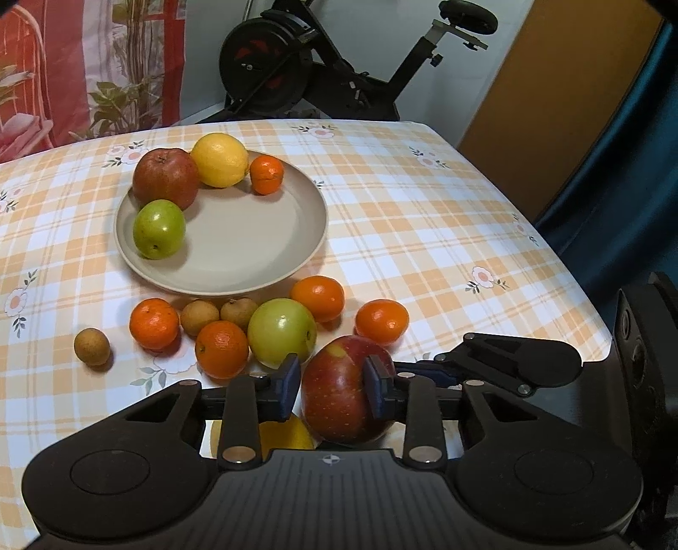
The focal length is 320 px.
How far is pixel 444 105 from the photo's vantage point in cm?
116.3

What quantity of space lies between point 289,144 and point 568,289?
0.449m

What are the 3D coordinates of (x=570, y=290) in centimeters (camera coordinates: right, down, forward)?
(35.0, 0.6, 36.7)

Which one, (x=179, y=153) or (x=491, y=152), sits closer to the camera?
(x=179, y=153)

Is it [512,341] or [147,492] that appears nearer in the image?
[147,492]

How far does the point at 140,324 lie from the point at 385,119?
3.878 ft

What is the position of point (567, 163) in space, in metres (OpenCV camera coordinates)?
(0.626, -0.327, 0.619)

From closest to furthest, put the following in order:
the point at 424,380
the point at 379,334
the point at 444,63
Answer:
the point at 424,380
the point at 379,334
the point at 444,63

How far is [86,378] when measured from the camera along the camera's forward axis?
0.171m

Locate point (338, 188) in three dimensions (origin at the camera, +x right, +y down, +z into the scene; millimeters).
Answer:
(9, -115, 358)

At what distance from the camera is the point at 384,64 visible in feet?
3.702

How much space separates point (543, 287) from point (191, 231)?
420 millimetres

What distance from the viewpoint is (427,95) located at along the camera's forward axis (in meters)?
1.160

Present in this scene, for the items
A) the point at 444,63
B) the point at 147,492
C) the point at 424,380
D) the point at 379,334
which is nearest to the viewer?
the point at 147,492

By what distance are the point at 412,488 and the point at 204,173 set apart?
30.5 cm

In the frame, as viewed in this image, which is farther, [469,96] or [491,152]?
[469,96]

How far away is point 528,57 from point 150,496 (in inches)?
35.63

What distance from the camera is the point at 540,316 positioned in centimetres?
31.7

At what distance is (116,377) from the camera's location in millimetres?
180

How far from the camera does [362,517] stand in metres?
0.042

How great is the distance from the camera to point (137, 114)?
664mm

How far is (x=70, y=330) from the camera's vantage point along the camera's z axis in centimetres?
18.5

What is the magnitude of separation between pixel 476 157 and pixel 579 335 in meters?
0.613
